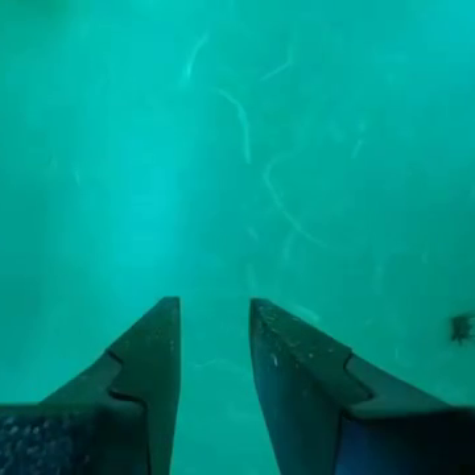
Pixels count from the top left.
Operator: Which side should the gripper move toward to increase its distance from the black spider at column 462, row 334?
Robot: left
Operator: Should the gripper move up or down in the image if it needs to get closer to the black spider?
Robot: down
